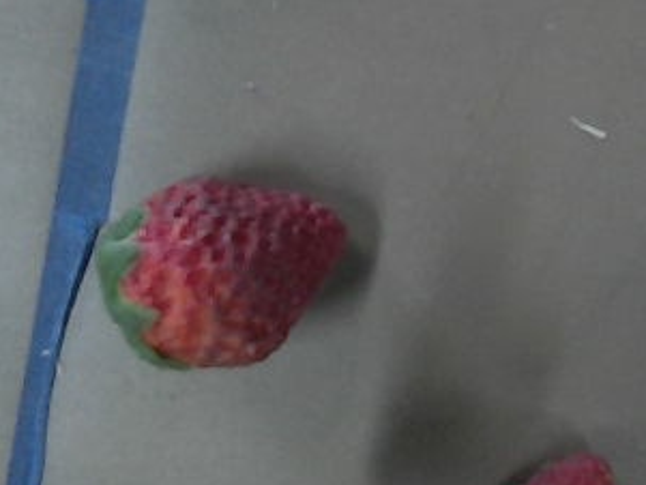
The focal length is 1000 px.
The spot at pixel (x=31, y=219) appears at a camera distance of 18.5 centimetres.
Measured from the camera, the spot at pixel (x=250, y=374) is 18.5 centimetres away.
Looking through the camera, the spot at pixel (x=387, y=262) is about 17.8 centimetres away.
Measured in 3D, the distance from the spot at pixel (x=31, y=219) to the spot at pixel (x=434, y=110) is 7.6 centimetres.
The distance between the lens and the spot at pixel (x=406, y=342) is 18.0 centimetres.
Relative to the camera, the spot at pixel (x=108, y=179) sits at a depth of 18.2 centimetres.
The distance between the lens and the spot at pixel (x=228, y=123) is 17.7 centimetres.
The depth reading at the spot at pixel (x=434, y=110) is 17.1 centimetres.
